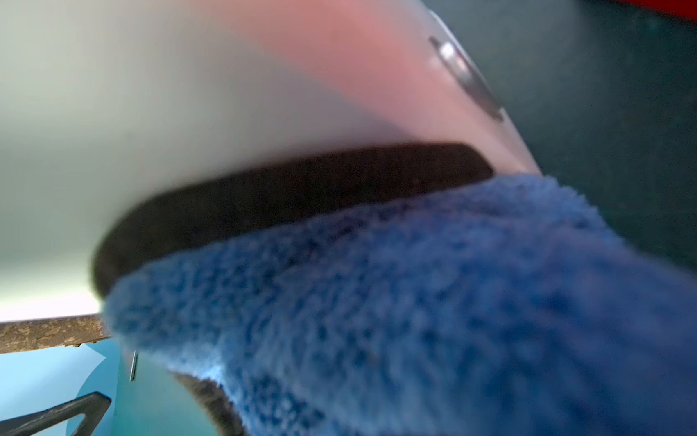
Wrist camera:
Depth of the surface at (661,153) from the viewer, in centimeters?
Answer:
7.1 cm.
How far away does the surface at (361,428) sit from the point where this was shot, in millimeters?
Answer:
It's about 49 mm away.
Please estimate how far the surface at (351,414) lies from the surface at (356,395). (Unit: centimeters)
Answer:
Looks like 0.3 cm.
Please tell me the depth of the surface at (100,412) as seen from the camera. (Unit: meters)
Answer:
Roughly 0.195 m.
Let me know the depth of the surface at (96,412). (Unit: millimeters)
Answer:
About 194 mm.
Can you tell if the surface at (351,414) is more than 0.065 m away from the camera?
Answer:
Nope.
